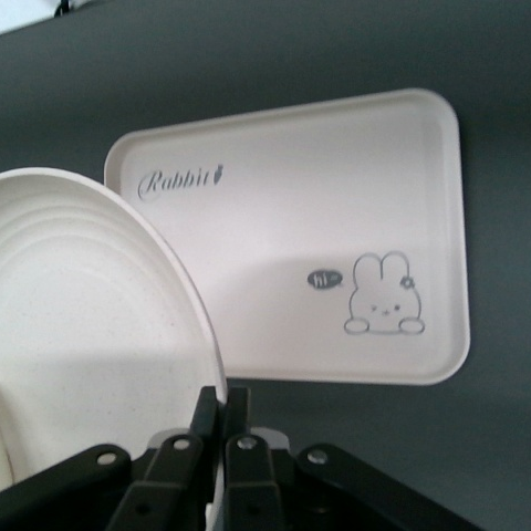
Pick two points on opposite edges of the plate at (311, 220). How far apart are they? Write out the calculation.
True size: about 22.8 cm
Opposite edges: (279, 110), (294, 378)
Size in pixels = sqrt((294 - 279)^2 + (378 - 110)^2) = 268 px
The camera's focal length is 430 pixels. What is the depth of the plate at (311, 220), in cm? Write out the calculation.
Distance = focal length * true size / size in pixels = 430 * 22.8 / 268 = 36.6 cm
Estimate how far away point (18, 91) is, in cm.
46.4
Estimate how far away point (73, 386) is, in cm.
19.0
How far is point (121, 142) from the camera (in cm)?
41.3
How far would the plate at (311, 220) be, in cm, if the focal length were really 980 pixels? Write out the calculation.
Distance = focal length * true size / size in pixels = 980 * 22.8 / 268 = 83.4 cm
